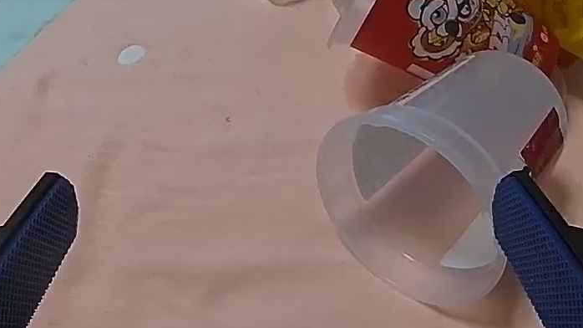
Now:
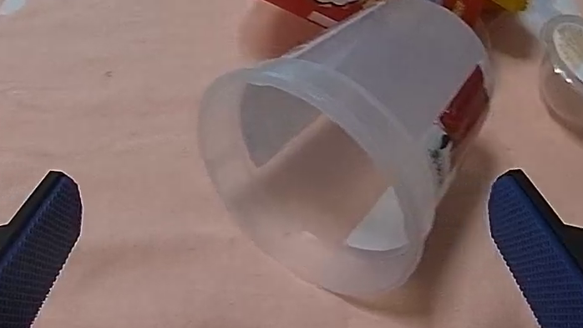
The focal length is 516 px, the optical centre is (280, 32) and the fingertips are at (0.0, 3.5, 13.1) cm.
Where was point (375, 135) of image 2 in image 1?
[473, 168]
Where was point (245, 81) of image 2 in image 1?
[361, 124]
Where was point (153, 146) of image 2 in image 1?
[272, 183]
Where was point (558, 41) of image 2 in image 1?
out of view
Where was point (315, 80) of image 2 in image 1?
[421, 122]
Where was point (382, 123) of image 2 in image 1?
[477, 157]
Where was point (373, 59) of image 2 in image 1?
[467, 105]
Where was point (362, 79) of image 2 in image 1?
[459, 121]
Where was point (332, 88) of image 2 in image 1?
[436, 128]
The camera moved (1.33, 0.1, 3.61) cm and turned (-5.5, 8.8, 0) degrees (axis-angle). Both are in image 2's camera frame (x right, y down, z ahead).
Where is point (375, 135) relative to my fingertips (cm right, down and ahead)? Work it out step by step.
In image 1: (473, 168)
Lens distortion: too large to triangulate
Depth by eye ≈ 13.4 cm
Right of the camera = (x − centre x) × depth / focal length = (375 − 280) × 13.4 / 516 = 2.5 cm
Down from the camera = (y − centre y) × depth / focal length = (135 − 32) × 13.4 / 516 = 2.7 cm
From the fingertips = (right, down, depth) − fingertips = (2.5, 2.7, 13.4) − (0.0, 3.5, 13.1) = (2.5, -0.8, 0.3) cm
Between the fingers? maybe
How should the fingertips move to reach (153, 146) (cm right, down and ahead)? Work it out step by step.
In image 1: (272, 183)
Lens distortion: too large to triangulate
Depth by eye ≈ 22.7 cm
Right of the camera ≈ -5.8 cm
Down from the camera ≈ 5.2 cm
From the fingertips = (right, down, depth) − fingertips = (-5.8, 5.2, 22.7) − (0.0, 3.5, 13.1) = (-5.8, 1.7, 9.6) cm
Between the fingers? no
